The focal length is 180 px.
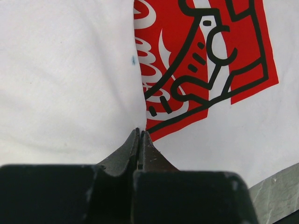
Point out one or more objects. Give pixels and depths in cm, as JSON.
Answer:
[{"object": "white t-shirt", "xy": [60, 70], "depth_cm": 17.7}]

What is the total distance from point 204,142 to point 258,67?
0.364 feet

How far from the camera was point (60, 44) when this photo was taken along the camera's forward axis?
0.172 m

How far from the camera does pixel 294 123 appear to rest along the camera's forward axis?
24.6 cm

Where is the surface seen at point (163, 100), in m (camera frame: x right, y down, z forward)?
(0.016, -0.014, 0.204)

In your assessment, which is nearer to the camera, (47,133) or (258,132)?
(47,133)

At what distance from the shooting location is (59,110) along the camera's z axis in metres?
0.184

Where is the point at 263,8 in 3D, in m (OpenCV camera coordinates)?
(0.128, -0.117, 0.202)

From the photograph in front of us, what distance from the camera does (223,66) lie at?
0.685 feet

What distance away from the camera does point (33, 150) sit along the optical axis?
19.1 cm

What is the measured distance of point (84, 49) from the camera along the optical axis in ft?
0.577

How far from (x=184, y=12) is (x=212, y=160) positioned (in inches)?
6.96

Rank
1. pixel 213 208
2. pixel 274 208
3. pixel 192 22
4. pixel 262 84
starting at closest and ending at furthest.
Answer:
pixel 213 208 < pixel 192 22 < pixel 262 84 < pixel 274 208

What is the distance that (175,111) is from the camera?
0.209 meters

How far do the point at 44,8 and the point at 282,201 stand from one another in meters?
0.390

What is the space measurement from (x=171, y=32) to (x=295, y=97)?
0.186 meters

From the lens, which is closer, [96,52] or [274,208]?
[96,52]

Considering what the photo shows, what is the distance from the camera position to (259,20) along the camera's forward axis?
204 mm
